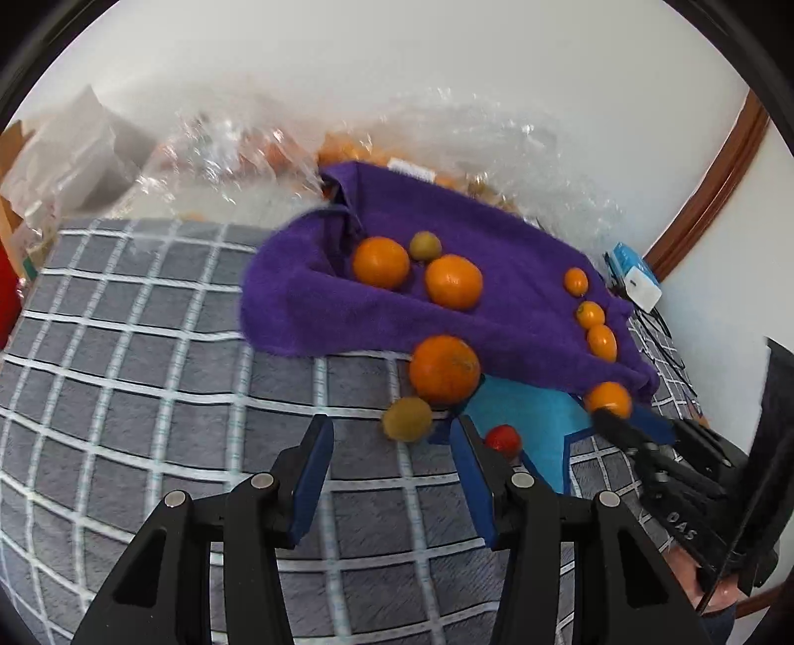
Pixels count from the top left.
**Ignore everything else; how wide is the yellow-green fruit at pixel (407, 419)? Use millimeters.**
around 27mm

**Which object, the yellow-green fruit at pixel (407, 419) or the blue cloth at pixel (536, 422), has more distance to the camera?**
the blue cloth

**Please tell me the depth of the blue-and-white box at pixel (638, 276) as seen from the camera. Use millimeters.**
around 407mm

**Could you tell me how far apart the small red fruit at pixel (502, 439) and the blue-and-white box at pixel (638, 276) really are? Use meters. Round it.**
around 0.49m

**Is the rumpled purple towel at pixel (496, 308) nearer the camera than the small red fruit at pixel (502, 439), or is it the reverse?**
the small red fruit

